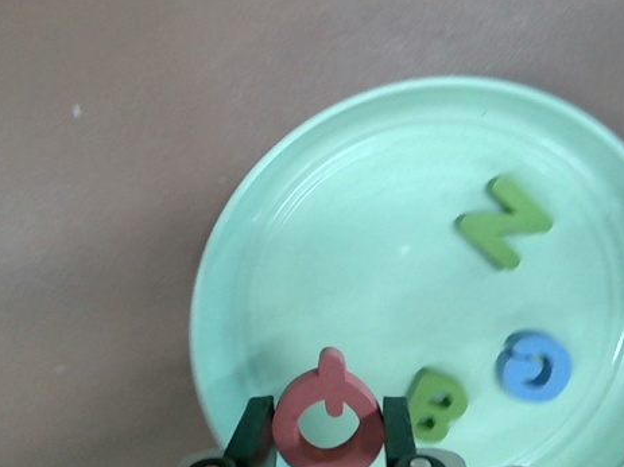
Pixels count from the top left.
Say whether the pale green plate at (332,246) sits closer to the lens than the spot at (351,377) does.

No

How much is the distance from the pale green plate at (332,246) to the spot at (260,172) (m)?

Approx. 0.047 m

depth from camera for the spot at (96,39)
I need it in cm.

Approx. 21.4 cm

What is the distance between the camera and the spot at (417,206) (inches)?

Approx. 8.4 in

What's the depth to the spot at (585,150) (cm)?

Approx. 19.4 cm

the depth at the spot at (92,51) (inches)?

Approx. 8.5 in

